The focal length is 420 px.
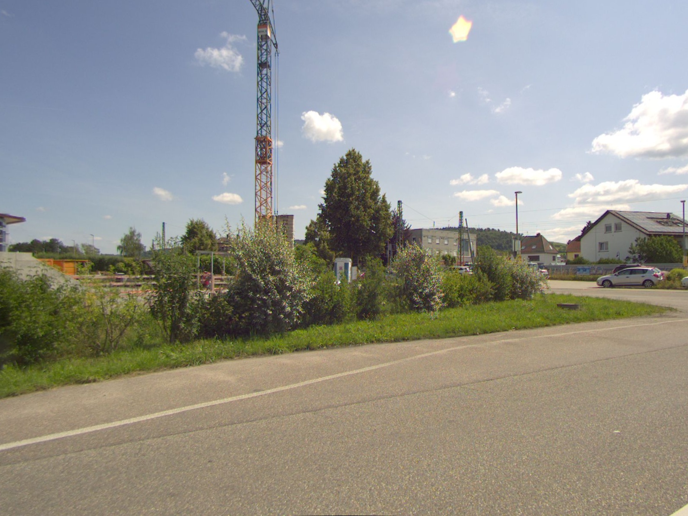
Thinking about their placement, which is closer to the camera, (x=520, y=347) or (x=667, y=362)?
(x=667, y=362)

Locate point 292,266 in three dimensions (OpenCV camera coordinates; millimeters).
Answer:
(-1259, 196, 10396)

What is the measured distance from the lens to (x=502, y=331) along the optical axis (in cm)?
1091

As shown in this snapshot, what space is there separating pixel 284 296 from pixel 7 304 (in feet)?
17.3

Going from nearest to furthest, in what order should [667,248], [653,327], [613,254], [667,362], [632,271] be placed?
[667,362]
[653,327]
[632,271]
[667,248]
[613,254]

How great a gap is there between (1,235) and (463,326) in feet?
81.6

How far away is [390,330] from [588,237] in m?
70.7

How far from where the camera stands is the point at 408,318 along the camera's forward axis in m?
12.8

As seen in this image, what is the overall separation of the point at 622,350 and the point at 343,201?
2748 centimetres

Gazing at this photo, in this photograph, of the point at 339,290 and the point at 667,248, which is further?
the point at 667,248

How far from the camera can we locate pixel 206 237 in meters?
54.0

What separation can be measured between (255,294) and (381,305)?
4585 mm

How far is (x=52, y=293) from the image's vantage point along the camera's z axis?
307 inches

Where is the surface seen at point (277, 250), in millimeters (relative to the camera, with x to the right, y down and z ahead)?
(-1646, -175, 10410)

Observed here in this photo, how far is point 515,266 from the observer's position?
72.9 feet

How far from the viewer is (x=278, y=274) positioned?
33.0 ft

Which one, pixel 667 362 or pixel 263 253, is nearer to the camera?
pixel 667 362

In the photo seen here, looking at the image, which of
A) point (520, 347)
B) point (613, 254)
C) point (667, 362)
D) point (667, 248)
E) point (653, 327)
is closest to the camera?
point (667, 362)

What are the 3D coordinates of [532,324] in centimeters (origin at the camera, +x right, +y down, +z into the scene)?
(567, 190, 1263)

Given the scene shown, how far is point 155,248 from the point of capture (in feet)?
30.1

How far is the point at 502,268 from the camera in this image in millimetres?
20140

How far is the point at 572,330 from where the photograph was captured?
35.4ft

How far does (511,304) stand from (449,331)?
6255mm
